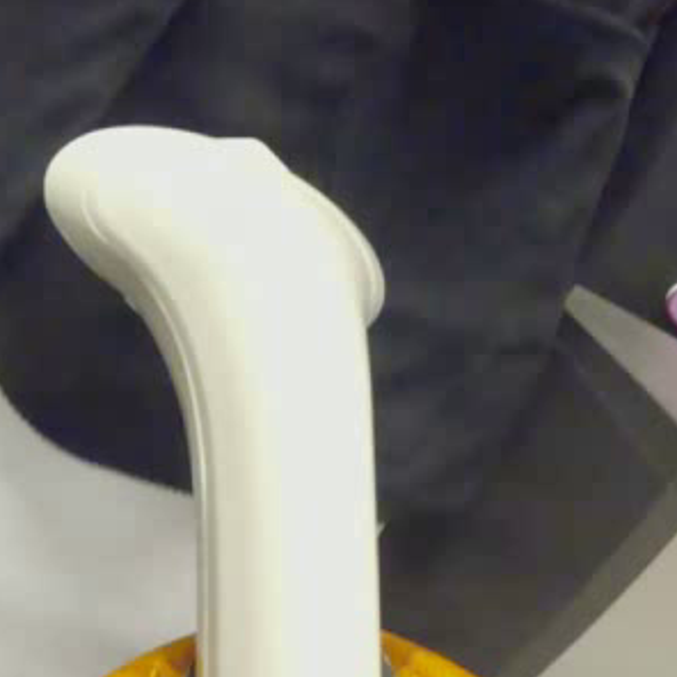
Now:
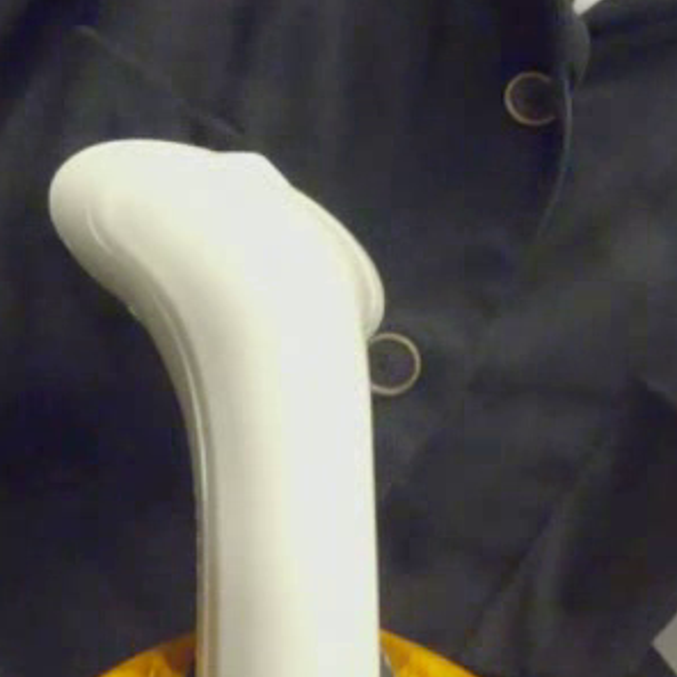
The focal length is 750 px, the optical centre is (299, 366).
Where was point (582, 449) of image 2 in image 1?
[372, 20]
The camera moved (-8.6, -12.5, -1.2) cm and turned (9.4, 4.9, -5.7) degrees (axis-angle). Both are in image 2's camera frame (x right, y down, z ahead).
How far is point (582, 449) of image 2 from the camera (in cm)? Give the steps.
Match in image 1: (372, 20)
Lens distortion: too large to triangulate
Depth ≈ 25.4 cm
